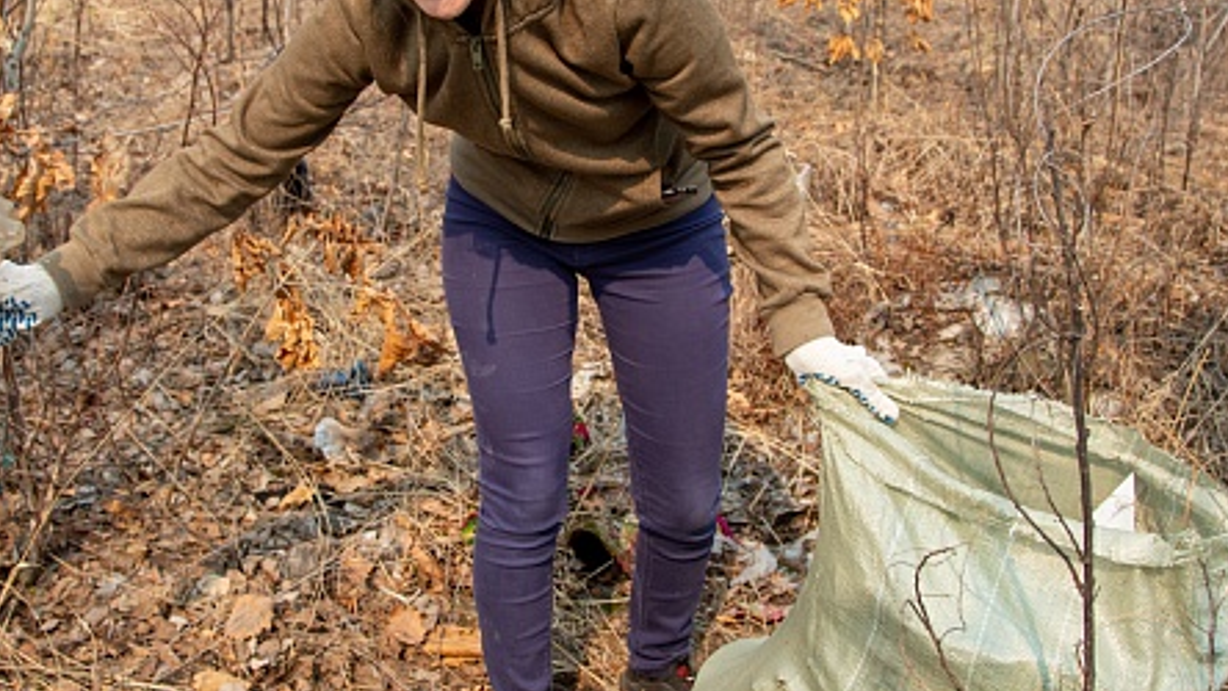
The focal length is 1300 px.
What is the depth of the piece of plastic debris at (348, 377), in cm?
330.1
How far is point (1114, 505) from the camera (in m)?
1.552
